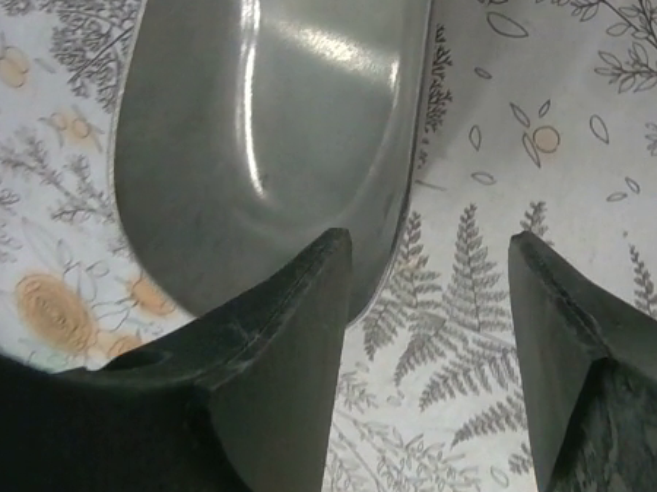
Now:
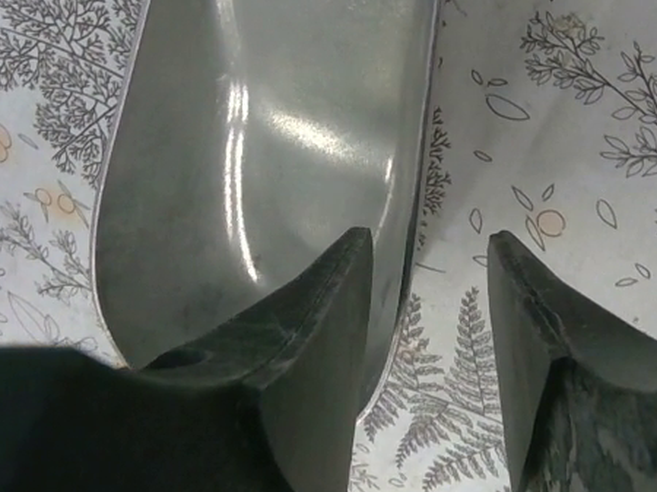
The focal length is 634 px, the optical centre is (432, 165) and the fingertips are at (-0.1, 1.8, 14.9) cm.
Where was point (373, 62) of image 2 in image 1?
out of view
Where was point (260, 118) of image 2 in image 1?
[271, 37]
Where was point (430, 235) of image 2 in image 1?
[431, 153]
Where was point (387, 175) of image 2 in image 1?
[391, 94]
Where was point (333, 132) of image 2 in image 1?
[341, 49]
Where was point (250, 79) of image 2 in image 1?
out of view
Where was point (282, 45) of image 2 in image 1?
out of view
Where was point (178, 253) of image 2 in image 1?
[191, 165]
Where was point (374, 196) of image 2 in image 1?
[378, 114]
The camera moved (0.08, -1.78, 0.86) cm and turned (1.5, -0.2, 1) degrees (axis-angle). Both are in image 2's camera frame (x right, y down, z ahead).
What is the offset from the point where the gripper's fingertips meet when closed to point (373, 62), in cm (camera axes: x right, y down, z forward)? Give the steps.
In image 1: out of view, so can't triangulate
Estimated depth ≈ 14.5 cm
Right of the camera = (x − centre x) × depth ÷ focal length = (373 − 432) × 14.5 ÷ 634 = -1.3 cm
Down from the camera = (y − centre y) × depth ÷ focal length = (62 − 165) × 14.5 ÷ 634 = -2.4 cm
From the fingertips = (right, down, depth) − fingertips = (-1.3, -2.4, 14.5) − (-0.1, 1.8, 14.9) = (-1.2, -4.2, -0.4) cm
If I closed now, would that point be between the fingertips? no
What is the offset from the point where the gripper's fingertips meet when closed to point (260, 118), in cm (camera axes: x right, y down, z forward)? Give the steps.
In image 1: (271, 37)
Lens distortion: small
Corrected for the turn = (271, 37) rotated by (-1.5, 0.2, -1) degrees = (272, 57)
Parallax in y = 57 − 118 = -61 px
Pixels from centre = 57 − 165 = -108 px
Depth = (focal length × move down − pixels from centre × move ahead) ÷ parallax = (634 × (-1.78) − (-108) × 0.86) ÷ (-61) = (-1128.52 − (-92.88)) ÷ (-61) = -1035.64 ÷ (-61) = 17.0 cm
Right of the camera = (x − centre x) × depth ÷ focal length = (260 − 432) × 17.0 ÷ 634 = -4.6 cm
Down from the camera = (y − centre y) × depth ÷ focal length = (118 − 165) × 17.0 ÷ 634 = -1.3 cm
From the fingertips = (right, down, depth) − fingertips = (-4.6, -1.3, 17.0) − (-0.1, 1.8, 14.9) = (-4.5, -3.1, 2.1) cm
If I closed now, would that point be between the fingertips? no
